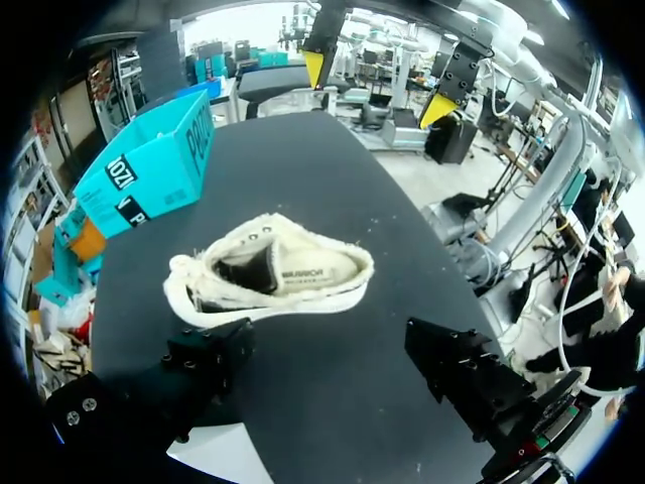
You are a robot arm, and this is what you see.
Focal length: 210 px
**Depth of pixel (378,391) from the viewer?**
8.0 inches

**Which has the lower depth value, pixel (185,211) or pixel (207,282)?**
pixel (207,282)

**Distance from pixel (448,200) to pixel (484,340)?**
43.4 inches

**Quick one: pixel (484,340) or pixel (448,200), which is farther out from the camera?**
pixel (448,200)

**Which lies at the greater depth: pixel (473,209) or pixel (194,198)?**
pixel (473,209)

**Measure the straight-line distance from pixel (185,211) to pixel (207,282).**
9.6 inches

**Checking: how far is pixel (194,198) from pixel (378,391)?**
17.3 inches

